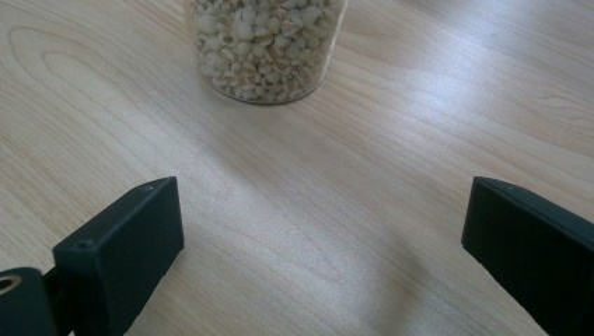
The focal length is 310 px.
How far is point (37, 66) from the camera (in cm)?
13.1
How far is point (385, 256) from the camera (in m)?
0.112
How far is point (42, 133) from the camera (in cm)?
11.5
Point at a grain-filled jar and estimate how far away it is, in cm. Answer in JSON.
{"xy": [262, 39], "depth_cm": 11.0}
